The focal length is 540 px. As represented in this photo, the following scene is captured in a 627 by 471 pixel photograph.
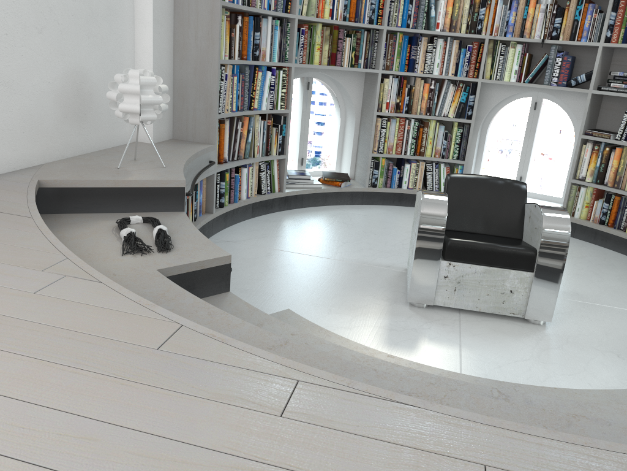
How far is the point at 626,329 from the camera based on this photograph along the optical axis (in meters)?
3.18

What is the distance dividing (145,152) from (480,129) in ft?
11.4

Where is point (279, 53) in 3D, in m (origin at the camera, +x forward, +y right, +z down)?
(4.48, -0.28, -1.37)

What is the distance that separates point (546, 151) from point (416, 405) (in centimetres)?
2965

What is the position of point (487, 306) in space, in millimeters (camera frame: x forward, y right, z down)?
(3131, 1005, 502)

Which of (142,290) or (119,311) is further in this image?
(142,290)

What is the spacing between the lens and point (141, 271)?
2098mm

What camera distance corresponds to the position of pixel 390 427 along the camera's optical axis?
1071 mm

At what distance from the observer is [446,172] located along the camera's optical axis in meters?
5.31

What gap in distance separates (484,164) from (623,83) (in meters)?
24.8

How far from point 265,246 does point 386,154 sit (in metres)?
1.82

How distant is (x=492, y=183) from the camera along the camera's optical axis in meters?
3.50

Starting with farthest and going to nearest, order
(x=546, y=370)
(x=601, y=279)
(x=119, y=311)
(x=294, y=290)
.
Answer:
(x=601, y=279), (x=294, y=290), (x=546, y=370), (x=119, y=311)

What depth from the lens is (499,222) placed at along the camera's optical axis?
3.42 metres

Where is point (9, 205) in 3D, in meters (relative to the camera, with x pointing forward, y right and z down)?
(2.19, -1.23, -0.06)

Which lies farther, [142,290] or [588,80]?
[588,80]

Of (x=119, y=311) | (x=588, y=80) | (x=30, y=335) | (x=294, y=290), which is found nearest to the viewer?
(x=30, y=335)

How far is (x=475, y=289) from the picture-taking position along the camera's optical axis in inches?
123

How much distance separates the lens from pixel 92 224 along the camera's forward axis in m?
2.57

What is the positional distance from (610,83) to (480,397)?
398 centimetres

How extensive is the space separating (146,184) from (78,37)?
3.23 feet

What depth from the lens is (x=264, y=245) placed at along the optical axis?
4006 mm

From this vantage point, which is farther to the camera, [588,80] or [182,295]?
[588,80]
